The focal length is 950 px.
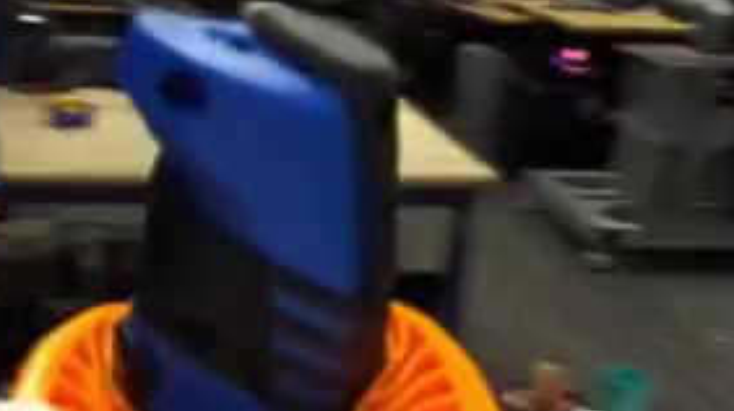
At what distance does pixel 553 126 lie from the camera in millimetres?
5870

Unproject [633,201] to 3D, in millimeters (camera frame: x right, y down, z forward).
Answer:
(1264, -11, 4844)

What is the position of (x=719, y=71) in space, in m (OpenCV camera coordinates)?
(1.600, -0.610, 4.726)

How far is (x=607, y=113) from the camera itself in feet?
18.39

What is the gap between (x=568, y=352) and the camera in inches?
137.42

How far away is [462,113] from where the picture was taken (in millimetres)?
6152

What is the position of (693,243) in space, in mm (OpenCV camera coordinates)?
(1418, 175, 4455)

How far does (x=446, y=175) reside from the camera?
2879mm

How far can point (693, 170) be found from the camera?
4.78m

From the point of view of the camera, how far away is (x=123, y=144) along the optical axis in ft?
9.27

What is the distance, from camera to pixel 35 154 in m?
2.61

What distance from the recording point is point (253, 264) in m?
0.16
